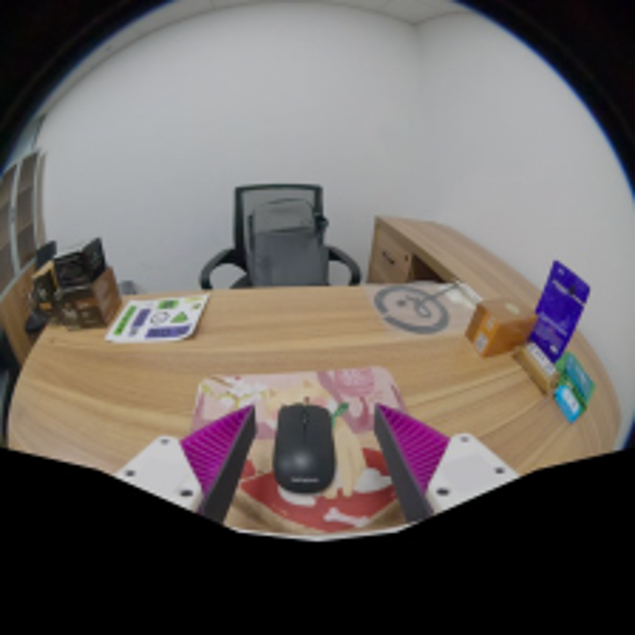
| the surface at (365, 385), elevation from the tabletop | 0.00 m |
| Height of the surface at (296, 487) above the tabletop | 0.02 m |
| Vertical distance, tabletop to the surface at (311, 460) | 0.03 m |
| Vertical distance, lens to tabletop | 0.25 m |
